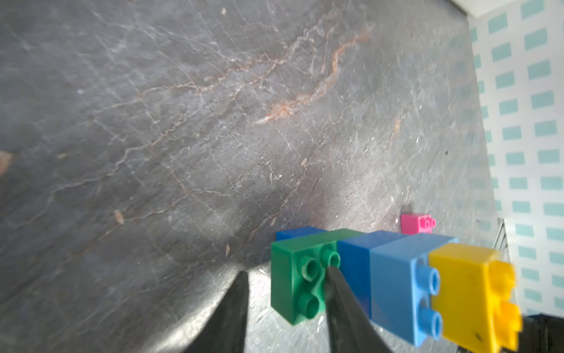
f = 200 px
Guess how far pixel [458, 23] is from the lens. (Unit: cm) 40.8 cm.
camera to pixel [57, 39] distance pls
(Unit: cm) 8.0 cm.
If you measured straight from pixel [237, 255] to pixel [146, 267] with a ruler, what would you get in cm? 4.5 cm.
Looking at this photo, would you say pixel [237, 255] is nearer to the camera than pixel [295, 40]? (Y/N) Y.
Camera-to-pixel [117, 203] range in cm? 8.8 cm.
